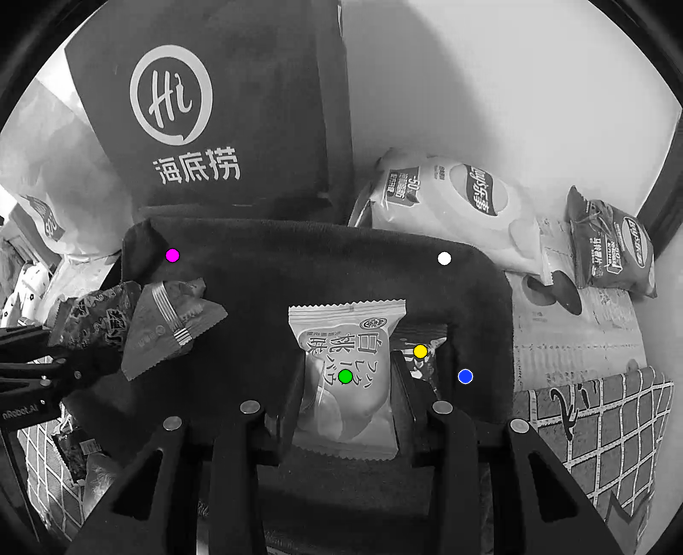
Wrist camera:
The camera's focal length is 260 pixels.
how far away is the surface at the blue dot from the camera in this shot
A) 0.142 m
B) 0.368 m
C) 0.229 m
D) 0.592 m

A) 0.142 m

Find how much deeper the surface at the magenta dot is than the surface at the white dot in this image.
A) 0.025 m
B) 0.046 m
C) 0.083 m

B) 0.046 m

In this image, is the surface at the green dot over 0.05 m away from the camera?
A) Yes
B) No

A) Yes

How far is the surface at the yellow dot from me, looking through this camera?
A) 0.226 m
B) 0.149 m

B) 0.149 m

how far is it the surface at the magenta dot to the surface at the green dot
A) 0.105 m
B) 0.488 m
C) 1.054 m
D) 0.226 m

D) 0.226 m

